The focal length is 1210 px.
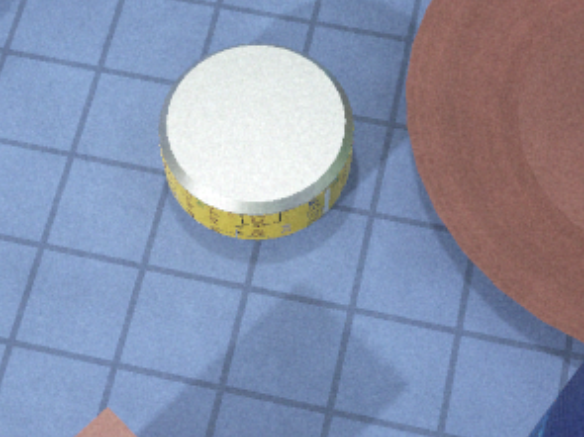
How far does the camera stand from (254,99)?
0.527 metres

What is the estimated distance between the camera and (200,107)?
1.723 feet

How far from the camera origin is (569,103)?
563mm

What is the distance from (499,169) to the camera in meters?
0.543

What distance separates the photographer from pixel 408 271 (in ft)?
1.743
